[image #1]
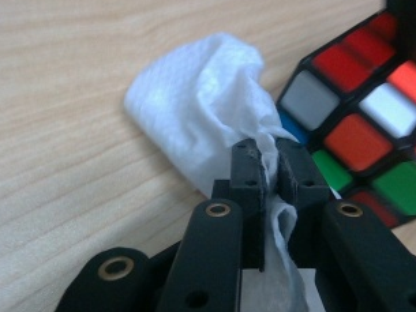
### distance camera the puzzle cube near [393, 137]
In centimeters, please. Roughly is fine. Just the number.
8

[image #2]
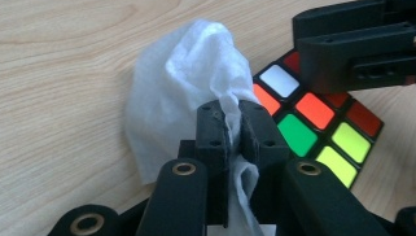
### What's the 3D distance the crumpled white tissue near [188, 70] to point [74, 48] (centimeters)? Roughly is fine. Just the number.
10

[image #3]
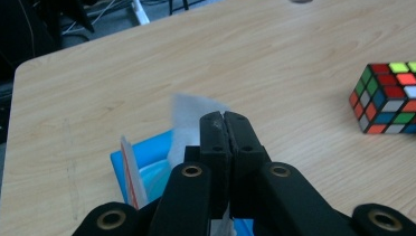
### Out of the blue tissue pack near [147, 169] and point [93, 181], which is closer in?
blue tissue pack near [147, 169]

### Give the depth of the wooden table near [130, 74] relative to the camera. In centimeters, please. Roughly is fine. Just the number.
39

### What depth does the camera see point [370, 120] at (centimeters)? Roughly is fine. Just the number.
26

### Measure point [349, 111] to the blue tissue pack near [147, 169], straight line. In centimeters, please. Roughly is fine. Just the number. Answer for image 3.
25

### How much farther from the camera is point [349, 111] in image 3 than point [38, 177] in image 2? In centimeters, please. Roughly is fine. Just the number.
18

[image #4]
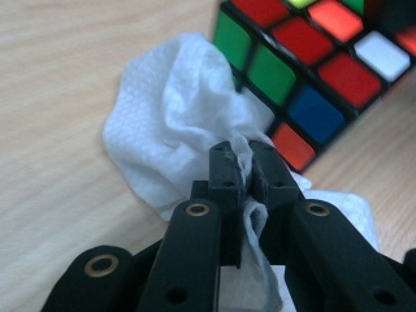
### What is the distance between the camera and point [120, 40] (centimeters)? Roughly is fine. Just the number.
15

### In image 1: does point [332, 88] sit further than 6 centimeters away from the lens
yes

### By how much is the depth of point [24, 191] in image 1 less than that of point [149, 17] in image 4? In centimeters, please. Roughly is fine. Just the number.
6

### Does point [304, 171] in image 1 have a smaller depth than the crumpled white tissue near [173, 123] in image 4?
yes

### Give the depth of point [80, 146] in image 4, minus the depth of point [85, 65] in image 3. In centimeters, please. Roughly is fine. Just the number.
-29

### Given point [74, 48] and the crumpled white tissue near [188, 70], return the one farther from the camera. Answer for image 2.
point [74, 48]

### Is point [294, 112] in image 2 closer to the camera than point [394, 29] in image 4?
no

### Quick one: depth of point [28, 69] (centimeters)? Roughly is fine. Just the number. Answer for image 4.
13

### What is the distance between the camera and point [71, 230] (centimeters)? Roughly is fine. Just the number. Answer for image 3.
23

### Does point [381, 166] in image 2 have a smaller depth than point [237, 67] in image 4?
no

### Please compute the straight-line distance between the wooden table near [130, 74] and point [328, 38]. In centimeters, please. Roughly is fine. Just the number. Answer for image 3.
32

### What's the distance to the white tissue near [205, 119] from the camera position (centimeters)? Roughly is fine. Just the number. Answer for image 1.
10

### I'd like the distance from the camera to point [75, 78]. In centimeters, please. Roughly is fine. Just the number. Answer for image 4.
13

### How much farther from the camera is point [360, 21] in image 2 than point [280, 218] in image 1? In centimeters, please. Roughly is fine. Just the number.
6

